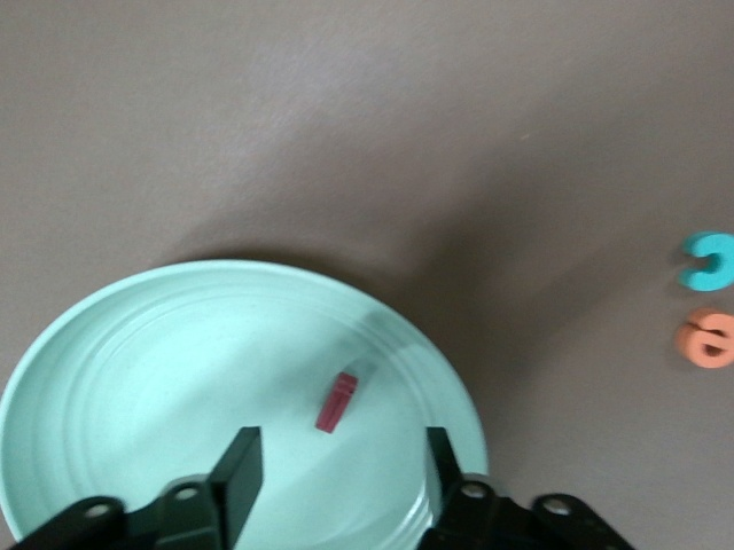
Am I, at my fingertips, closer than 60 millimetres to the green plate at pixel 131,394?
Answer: no
